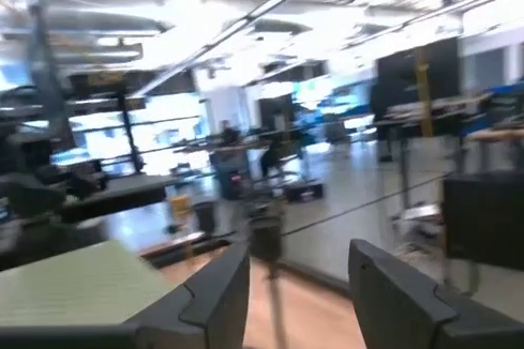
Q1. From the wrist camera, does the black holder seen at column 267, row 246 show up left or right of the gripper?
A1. Left

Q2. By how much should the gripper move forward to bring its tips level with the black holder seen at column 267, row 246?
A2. 5.0 in

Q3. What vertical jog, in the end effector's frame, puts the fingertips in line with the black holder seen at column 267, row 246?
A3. Down 2.7 in

